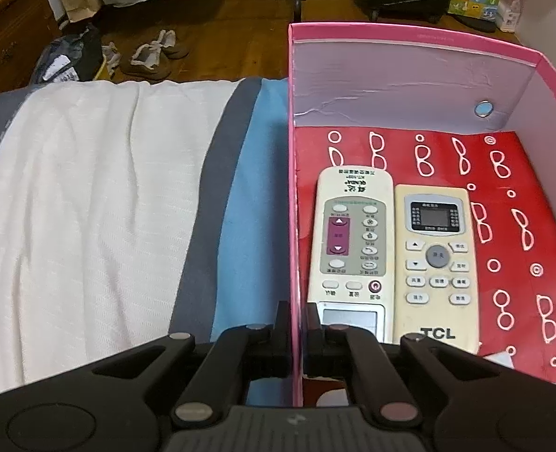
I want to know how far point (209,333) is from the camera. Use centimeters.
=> About 22 centimeters.
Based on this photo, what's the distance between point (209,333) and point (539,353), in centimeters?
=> About 22 centimeters.
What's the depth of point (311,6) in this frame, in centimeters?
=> About 124 centimeters.
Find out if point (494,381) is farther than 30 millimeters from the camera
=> Yes.
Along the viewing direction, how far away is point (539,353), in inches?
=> About 7 inches.
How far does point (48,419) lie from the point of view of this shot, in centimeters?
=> About 5 centimeters.
